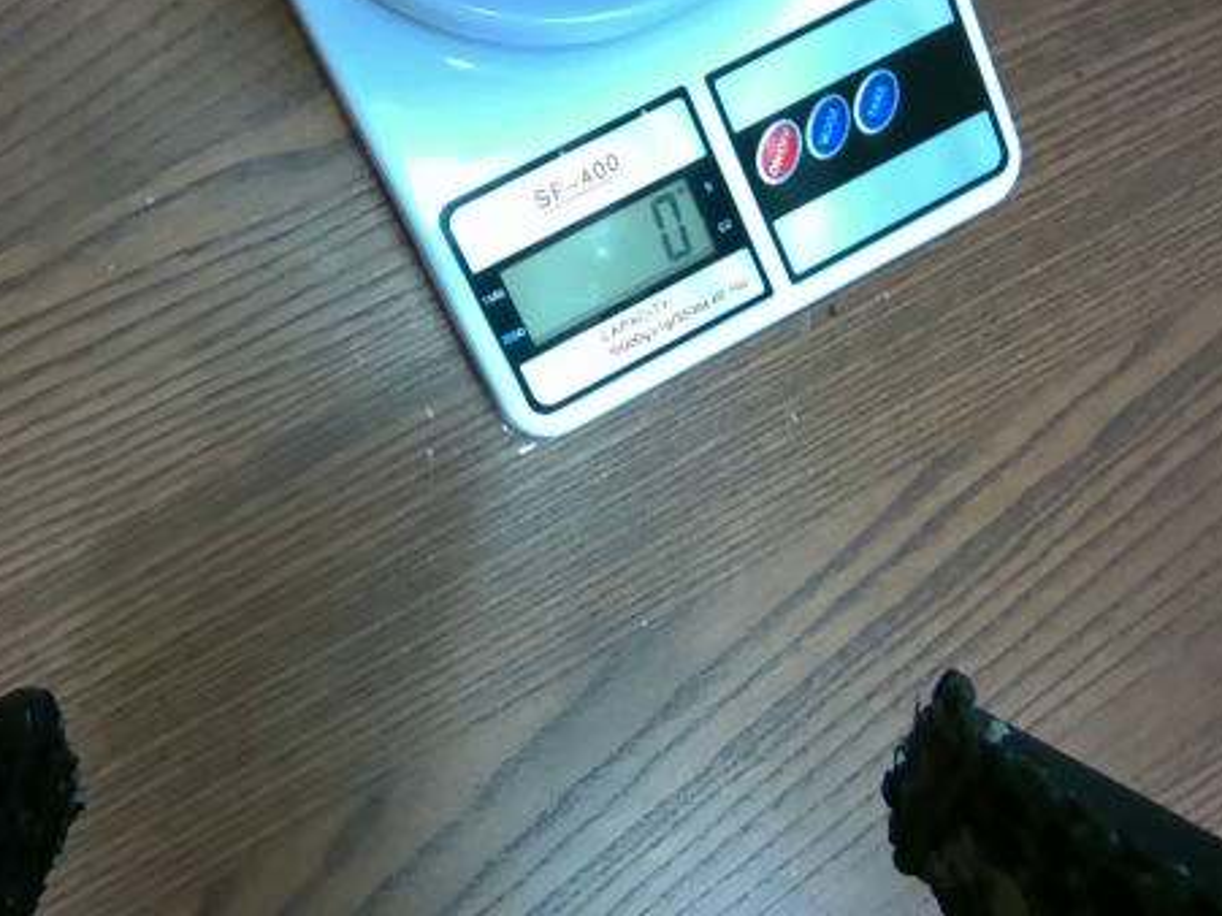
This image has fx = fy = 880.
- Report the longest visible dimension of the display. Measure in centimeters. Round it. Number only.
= 5
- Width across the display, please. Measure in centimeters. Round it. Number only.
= 2
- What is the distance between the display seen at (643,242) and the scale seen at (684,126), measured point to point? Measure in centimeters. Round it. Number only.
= 3
